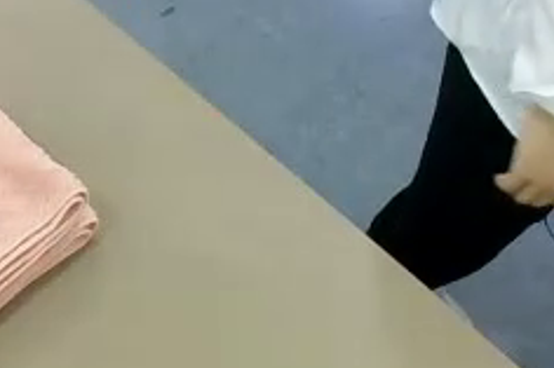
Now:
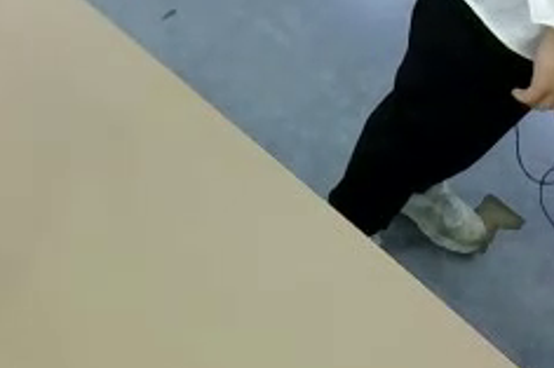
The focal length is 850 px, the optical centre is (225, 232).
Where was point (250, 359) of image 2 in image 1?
[249, 358]
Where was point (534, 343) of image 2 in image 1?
[532, 341]
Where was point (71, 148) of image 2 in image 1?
[70, 147]
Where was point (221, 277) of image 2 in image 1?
[221, 276]
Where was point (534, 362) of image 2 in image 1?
[532, 360]
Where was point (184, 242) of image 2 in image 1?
[183, 241]
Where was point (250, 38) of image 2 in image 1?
[248, 36]
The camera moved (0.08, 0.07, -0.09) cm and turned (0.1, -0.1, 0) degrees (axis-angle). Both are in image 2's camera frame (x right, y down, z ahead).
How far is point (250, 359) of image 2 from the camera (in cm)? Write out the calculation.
In image 1: (249, 358)
Lens distortion: small
With the camera's turn undone = (249, 358) rotated by (-0.1, 0.1, 0) degrees = (250, 360)
Disparity in y = 360 − 359 = 1 px, too small to triangulate
Depth by eye ≈ 78.0 cm
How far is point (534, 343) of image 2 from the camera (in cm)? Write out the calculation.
In image 1: (532, 341)
Lens distortion: too large to triangulate
Depth by eye ≈ 182.9 cm
